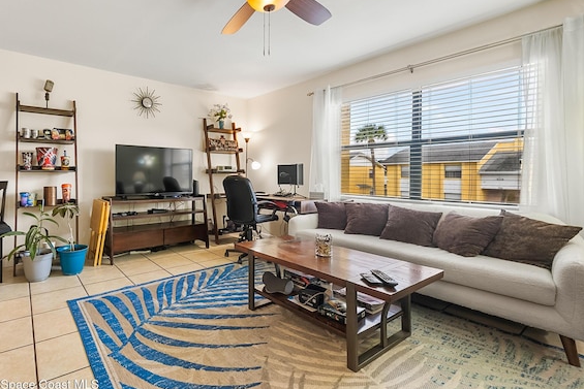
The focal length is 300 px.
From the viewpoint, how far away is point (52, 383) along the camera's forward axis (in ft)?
4.89

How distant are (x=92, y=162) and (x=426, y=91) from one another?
4182 mm

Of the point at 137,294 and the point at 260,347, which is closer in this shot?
the point at 260,347

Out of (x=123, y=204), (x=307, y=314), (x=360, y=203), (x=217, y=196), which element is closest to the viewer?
(x=307, y=314)

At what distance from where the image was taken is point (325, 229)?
3.33m

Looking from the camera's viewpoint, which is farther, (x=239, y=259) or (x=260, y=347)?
(x=239, y=259)

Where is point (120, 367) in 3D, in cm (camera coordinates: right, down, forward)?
(-92, 93, 161)

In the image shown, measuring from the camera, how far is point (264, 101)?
507 cm

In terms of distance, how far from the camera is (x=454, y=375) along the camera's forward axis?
159 cm

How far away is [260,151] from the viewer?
5.17 m

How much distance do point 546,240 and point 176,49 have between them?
12.2 ft

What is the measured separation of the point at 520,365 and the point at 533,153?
5.34 feet

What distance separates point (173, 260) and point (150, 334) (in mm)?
1750

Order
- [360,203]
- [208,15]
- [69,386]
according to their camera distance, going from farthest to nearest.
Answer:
1. [360,203]
2. [208,15]
3. [69,386]

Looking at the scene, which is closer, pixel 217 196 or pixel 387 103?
pixel 387 103

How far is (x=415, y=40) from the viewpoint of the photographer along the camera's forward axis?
304cm

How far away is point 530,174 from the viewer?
2424 millimetres

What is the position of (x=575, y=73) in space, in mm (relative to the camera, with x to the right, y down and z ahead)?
(2079, -891, 2160)

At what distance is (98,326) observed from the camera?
2022 mm

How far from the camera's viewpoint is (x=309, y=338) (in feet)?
6.27

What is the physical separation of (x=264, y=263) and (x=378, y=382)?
210cm

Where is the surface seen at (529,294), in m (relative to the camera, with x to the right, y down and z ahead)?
(1.41, 0.59, 1.79)

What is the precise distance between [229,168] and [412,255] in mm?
3434
